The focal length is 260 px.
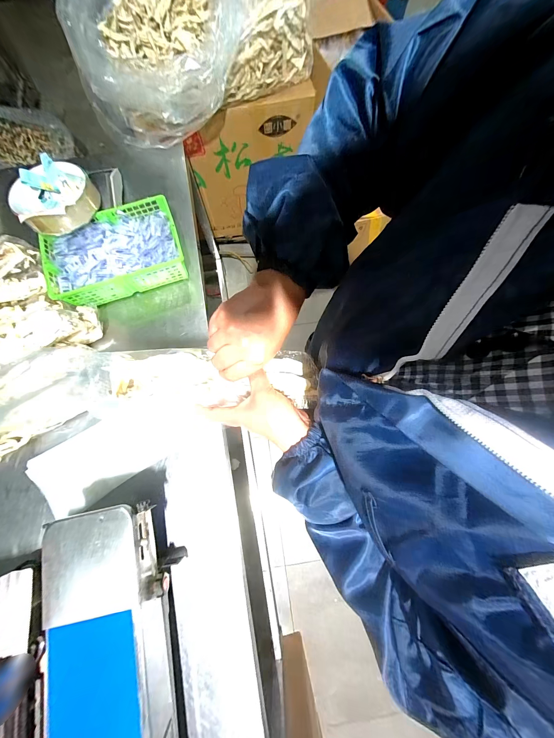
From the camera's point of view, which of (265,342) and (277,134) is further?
(277,134)

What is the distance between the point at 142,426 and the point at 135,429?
1.6 centimetres

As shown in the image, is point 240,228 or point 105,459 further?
point 240,228

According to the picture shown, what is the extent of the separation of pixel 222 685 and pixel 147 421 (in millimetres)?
582

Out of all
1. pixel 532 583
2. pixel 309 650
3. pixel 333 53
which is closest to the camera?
pixel 532 583

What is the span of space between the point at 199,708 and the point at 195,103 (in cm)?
155.3

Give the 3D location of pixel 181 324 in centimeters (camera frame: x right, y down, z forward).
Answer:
(-26.7, -12.4, 73.0)

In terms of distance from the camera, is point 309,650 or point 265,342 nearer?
point 265,342

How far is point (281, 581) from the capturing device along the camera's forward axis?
4.127ft

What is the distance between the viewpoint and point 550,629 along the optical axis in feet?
0.36

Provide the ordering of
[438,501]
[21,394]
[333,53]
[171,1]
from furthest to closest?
[333,53] → [171,1] → [21,394] → [438,501]

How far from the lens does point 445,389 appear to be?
15.8cm

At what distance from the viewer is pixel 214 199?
1225 millimetres

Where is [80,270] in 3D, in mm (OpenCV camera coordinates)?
(-511, -256, 683)

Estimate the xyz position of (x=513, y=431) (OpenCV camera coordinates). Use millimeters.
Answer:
(108, 29, 120)

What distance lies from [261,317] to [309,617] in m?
1.56

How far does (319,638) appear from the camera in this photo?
119.0cm

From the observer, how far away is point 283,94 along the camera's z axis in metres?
0.91

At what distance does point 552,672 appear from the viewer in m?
0.11

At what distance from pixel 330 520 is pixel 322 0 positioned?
7.441 feet

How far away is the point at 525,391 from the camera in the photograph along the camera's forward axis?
12.5 centimetres

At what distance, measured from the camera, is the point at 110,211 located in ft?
2.30

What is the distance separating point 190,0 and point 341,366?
1320mm
